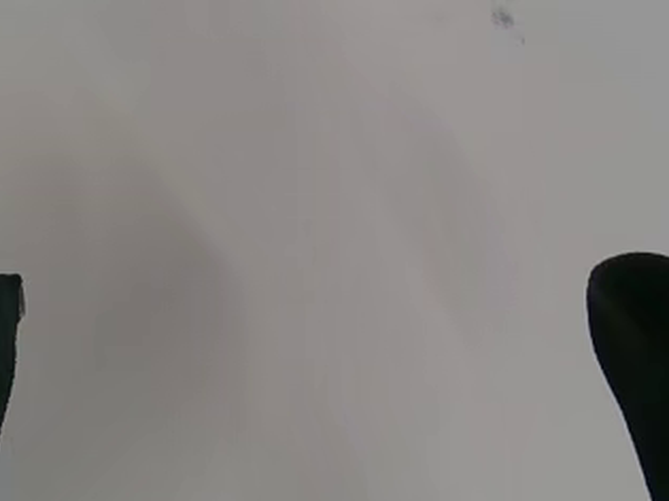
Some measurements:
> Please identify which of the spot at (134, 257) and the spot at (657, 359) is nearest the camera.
spot at (657, 359)
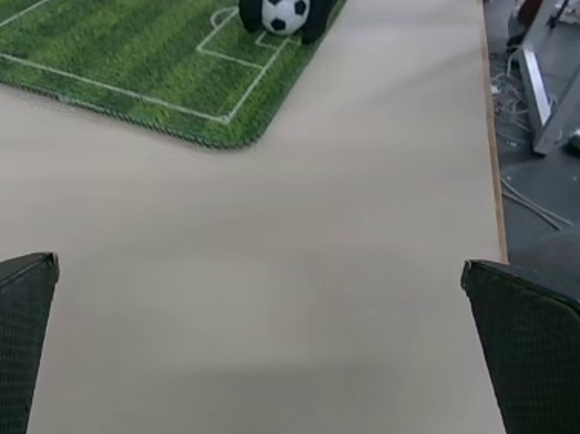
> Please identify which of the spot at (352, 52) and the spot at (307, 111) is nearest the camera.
spot at (307, 111)
